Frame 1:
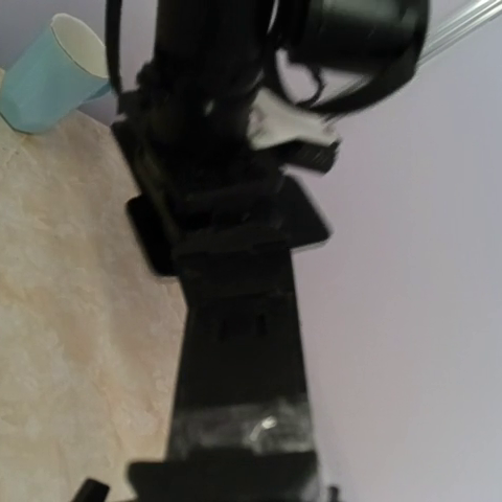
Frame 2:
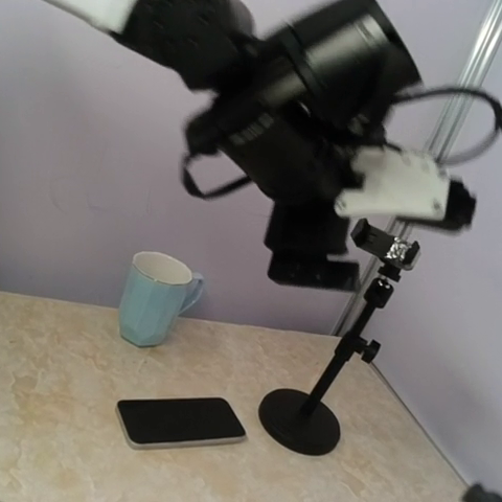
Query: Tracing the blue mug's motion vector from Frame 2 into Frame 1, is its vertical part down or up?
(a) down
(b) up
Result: b
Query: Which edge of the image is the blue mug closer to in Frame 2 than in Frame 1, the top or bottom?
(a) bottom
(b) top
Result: a
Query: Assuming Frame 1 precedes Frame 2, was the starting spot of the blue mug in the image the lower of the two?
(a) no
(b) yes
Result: a
